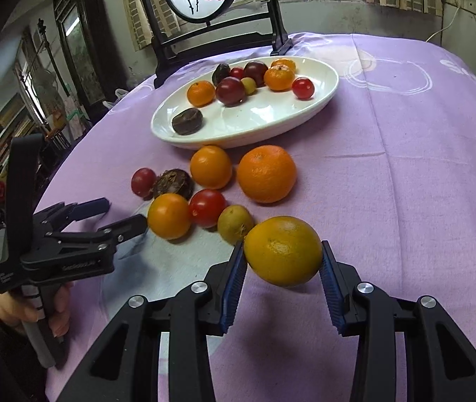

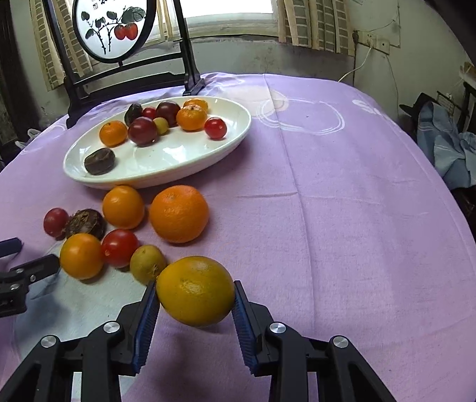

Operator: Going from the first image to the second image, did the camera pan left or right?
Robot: right
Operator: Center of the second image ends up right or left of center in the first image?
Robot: right
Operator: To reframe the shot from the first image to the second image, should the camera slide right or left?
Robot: right
